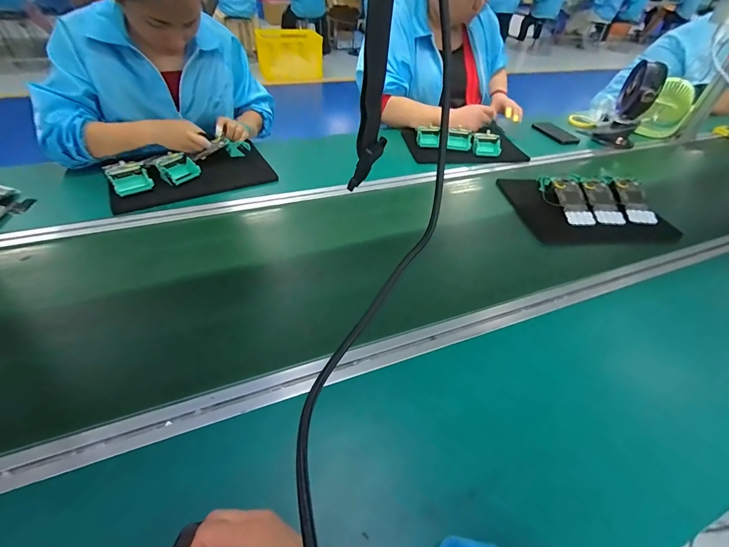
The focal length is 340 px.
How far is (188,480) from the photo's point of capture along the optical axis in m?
0.38

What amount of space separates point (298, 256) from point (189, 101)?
0.53 meters

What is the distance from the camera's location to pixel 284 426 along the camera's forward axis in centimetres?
44.0

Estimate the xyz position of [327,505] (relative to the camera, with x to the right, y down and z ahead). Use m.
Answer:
(-0.047, 0.298, 0.436)

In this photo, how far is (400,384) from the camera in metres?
0.48

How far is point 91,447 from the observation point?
391 millimetres

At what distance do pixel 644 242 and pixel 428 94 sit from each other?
77.0 cm

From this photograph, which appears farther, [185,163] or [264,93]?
[264,93]

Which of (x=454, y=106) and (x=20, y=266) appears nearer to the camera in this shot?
(x=20, y=266)

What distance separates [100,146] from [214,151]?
242 mm

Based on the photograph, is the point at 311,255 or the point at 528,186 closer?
the point at 311,255

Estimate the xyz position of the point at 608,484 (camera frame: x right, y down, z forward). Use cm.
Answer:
(27.5, 23.8, 38.3)

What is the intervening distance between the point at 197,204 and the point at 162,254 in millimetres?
149

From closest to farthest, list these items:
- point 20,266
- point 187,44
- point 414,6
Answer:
point 20,266
point 187,44
point 414,6

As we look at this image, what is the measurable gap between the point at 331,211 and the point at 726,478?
728 mm

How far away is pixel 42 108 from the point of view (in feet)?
2.31

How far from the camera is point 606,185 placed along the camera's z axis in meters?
0.86

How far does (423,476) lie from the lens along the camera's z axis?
17.72 inches

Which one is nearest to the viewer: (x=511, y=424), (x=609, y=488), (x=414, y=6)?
(x=609, y=488)

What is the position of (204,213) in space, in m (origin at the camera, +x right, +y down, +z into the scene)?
(-0.345, -0.130, 0.737)

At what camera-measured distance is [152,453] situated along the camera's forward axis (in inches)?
15.13

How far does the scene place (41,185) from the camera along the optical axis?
78.3 centimetres

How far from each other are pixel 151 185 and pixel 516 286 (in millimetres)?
880
